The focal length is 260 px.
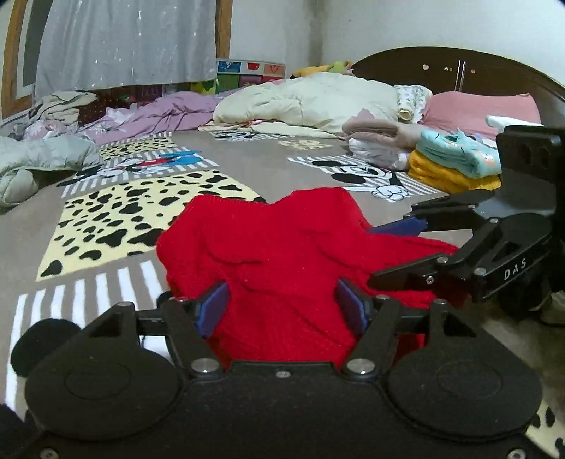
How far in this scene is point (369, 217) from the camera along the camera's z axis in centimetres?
33.7

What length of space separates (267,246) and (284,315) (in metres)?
0.051

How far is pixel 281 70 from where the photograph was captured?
1.626m

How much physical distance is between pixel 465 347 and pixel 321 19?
87.02 inches

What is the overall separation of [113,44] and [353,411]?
1.666m

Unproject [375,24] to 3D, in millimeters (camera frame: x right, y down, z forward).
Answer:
(569, -1277, 1221)

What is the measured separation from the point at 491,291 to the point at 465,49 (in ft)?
4.698

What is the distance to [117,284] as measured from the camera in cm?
18.7

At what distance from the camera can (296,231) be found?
0.177 meters

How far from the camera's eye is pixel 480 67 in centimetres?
79.8

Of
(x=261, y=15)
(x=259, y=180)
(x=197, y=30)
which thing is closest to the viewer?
(x=259, y=180)

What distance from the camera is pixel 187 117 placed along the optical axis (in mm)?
1080

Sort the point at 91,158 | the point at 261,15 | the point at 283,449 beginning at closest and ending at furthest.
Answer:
the point at 283,449 → the point at 91,158 → the point at 261,15

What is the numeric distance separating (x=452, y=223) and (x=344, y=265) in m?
0.115

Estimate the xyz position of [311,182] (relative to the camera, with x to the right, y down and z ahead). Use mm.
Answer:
(46, -76, 446)

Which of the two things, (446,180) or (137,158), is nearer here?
(446,180)

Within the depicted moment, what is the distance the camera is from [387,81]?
47.59 inches

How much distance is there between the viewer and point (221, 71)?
4.626 feet

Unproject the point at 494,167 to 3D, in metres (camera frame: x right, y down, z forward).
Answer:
(0.416, -0.119, 0.389)

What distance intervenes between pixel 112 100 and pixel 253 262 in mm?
1511

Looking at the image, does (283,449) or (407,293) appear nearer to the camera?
(283,449)

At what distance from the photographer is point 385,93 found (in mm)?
1009

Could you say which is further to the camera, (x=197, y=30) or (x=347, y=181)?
(x=197, y=30)
